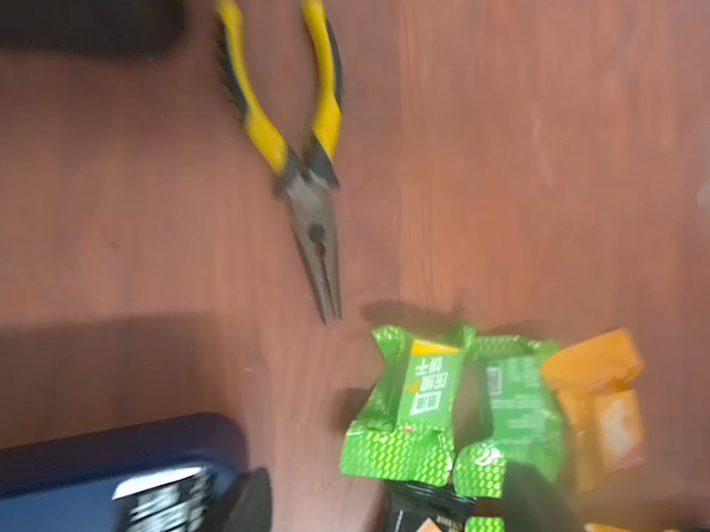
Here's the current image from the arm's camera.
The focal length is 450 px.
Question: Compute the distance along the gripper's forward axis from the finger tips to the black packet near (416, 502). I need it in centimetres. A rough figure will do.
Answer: ~9 centimetres

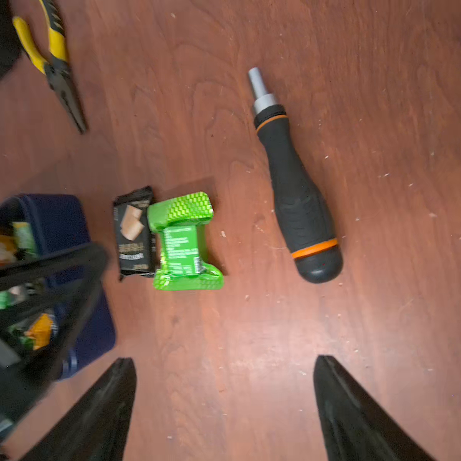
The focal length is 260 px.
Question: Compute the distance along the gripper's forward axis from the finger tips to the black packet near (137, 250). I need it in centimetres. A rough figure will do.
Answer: ~16 centimetres

